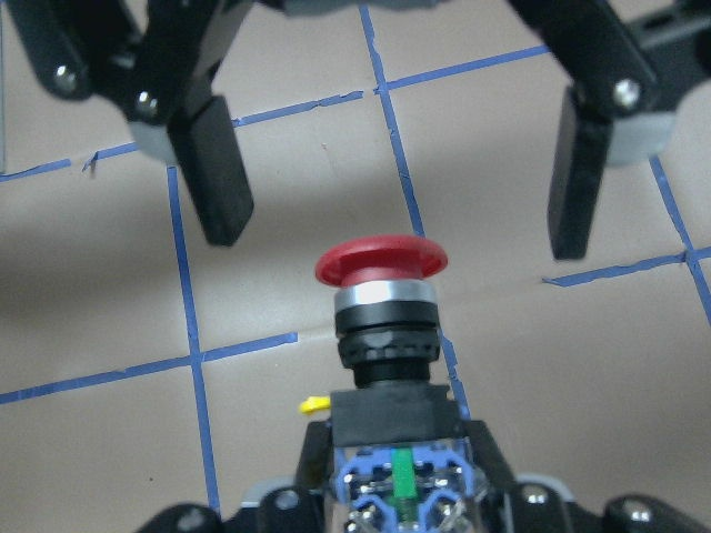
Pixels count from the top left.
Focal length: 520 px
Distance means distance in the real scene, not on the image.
Please estimate how far the spot at pixel 282,290 lies from the spot at pixel 571,30.
Answer: 43.0 cm
Say how far the spot at pixel 401,162 is from the spot at pixel 554,431.
Answer: 29.2 cm
Work out how far the spot at pixel 282,290 is from the camera's viewpoint.
Answer: 50.9 cm
How far is the spot at pixel 571,30 from me, looking through this camera?
Answer: 10.1 cm
Which sits further from the lens, the spot at pixel 554,431 or the spot at pixel 401,162?
Answer: The spot at pixel 401,162
Along the viewing direction, how far away is the spot at pixel 342,63?
Answer: 56.2 cm
the depth at the spot at pixel 70,401?
Answer: 50.3 cm
How far off is the spot at pixel 66,370 from whoever took this picture?
Answer: 51.1 cm
